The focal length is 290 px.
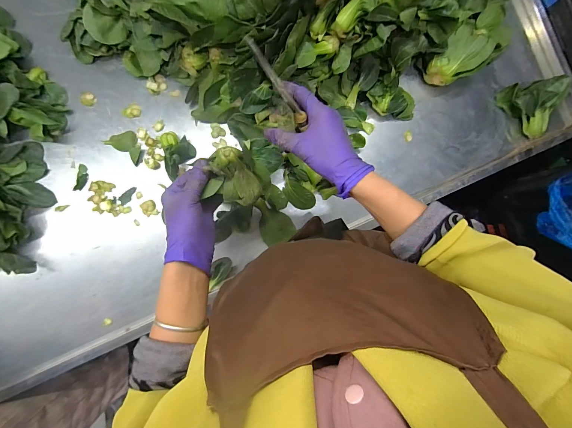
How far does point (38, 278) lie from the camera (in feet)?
1.817

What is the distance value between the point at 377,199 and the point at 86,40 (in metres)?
0.566

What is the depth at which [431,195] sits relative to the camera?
0.586 m

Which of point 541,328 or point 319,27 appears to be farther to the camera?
point 319,27

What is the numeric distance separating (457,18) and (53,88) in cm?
75.1

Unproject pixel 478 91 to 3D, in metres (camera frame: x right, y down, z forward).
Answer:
(0.413, -0.262, 0.613)

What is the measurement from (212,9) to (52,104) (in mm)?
380

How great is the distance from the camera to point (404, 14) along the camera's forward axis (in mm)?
439

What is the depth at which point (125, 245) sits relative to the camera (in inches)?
22.22

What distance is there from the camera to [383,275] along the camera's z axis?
10.78 inches

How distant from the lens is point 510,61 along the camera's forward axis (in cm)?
62.7

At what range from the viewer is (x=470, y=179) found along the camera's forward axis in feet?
1.944

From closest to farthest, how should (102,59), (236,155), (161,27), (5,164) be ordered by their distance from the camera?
(236,155) < (161,27) < (5,164) < (102,59)

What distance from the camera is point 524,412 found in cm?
14.3

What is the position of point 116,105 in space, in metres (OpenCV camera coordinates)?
(-0.325, -0.209, 0.576)

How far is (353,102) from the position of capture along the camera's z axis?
0.580 meters

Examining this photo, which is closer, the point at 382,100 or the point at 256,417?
the point at 256,417

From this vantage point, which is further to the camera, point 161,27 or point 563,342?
point 161,27

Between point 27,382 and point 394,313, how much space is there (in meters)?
0.683

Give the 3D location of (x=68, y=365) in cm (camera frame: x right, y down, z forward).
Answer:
(-38.8, 27.2, 53.0)

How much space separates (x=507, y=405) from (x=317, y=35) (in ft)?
1.757

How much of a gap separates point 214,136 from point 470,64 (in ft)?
1.691

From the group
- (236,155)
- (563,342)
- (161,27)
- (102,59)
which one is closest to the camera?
(563,342)
